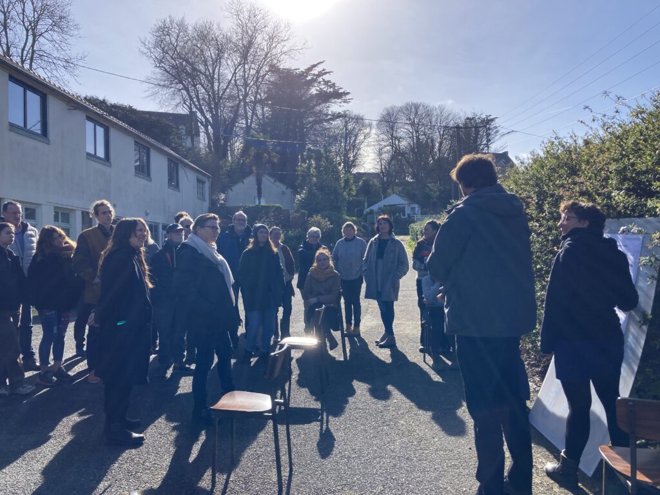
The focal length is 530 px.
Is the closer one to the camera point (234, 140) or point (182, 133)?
point (182, 133)

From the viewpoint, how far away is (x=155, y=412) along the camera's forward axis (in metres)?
5.30

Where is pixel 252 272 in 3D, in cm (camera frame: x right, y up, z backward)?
(-104, -34, -714)

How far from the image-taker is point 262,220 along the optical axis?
102ft

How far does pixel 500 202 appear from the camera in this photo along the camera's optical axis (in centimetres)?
324

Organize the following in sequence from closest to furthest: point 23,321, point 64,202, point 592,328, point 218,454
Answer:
point 592,328 → point 218,454 → point 23,321 → point 64,202

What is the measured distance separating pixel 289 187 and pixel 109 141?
1443 inches

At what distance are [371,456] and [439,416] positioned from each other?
1161mm

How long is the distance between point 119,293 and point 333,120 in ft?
145

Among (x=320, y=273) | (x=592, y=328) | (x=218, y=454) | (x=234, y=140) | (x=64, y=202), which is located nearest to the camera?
(x=592, y=328)

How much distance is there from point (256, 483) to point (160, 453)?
39.4 inches

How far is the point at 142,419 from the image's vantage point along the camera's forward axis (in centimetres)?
510

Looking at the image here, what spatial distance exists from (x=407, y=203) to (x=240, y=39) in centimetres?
3085

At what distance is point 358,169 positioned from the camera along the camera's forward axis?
61.9 meters

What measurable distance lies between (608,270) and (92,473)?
3.91m

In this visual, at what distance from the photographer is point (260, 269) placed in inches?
281

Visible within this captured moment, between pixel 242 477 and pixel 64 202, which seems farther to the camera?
pixel 64 202

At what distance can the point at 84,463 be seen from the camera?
13.5ft

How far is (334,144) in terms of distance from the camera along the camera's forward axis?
5350cm

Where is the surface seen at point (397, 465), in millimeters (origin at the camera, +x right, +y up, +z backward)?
(512, -1660, -4039)

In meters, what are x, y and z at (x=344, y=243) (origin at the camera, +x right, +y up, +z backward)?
(0.24, 0.07, -8.91)

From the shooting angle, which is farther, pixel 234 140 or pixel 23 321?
pixel 234 140

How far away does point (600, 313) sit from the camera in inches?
135
